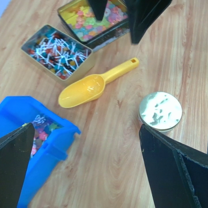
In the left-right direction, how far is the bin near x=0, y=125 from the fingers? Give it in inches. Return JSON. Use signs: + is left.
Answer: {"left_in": 7.6}
